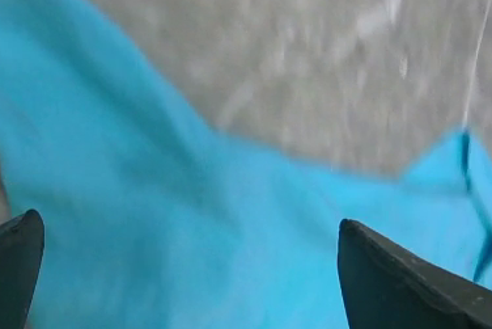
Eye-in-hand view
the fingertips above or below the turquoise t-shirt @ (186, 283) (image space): above
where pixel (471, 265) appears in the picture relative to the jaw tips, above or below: below
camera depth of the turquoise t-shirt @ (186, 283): 29 centimetres
